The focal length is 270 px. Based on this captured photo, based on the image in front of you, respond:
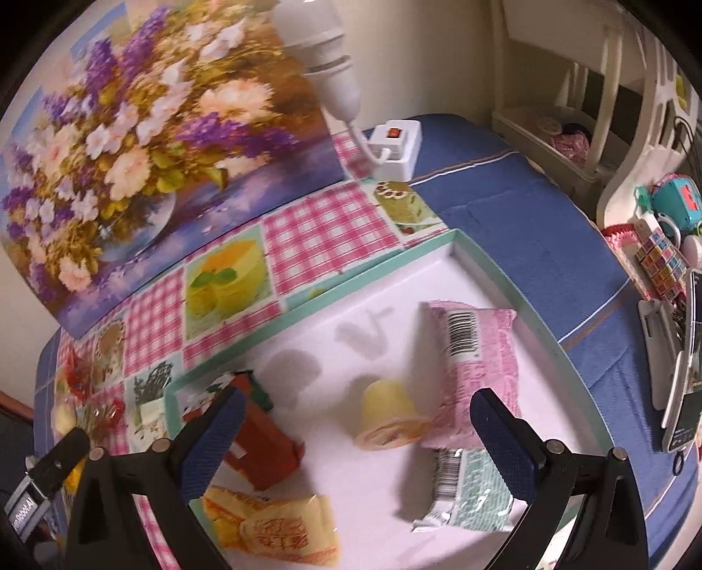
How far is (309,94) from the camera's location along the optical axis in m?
0.218

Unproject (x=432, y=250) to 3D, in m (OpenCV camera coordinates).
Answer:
(0.062, -0.047, 0.207)

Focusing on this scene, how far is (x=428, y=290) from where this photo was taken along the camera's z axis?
0.692 feet

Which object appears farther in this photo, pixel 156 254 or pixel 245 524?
pixel 156 254

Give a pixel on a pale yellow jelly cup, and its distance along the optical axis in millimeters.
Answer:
[388,416], 139 millimeters

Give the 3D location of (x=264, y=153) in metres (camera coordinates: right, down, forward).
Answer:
(-0.101, -0.173, 0.252)

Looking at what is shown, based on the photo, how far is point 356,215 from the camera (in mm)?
267

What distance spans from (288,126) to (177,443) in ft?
0.977

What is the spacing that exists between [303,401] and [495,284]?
16.9cm

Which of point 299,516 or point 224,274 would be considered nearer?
point 299,516

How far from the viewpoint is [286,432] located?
0.181 metres

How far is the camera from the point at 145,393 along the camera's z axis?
0.224 meters

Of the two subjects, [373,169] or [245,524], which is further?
[373,169]

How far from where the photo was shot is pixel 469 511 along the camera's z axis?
11.0 centimetres

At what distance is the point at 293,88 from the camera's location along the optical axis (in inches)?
8.22

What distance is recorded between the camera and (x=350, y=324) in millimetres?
211

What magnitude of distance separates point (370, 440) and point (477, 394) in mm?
76

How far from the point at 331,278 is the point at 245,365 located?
106mm
